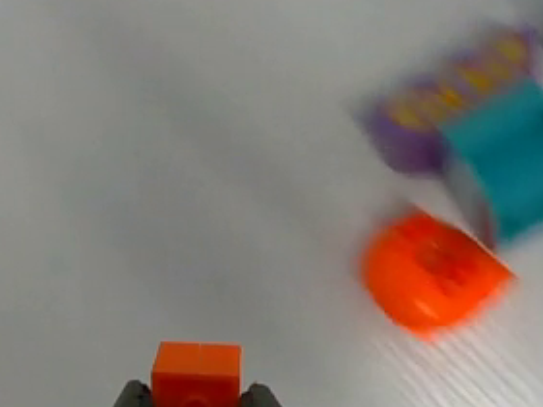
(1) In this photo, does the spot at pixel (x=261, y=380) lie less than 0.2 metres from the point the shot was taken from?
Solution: No
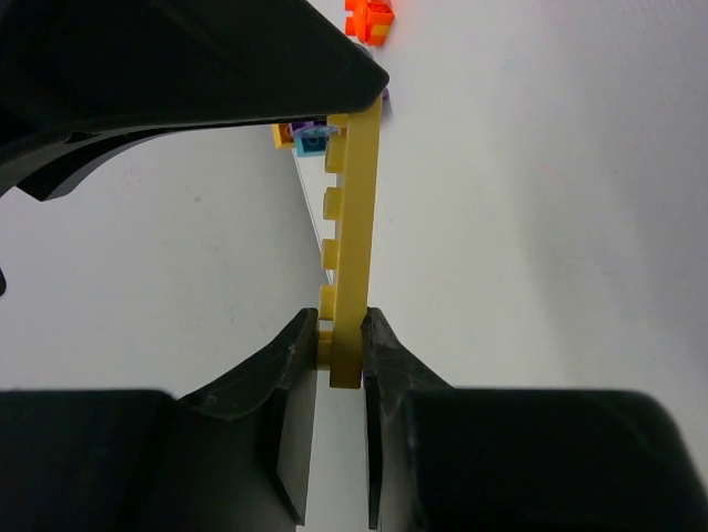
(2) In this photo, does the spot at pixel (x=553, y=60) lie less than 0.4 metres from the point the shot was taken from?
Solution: Yes
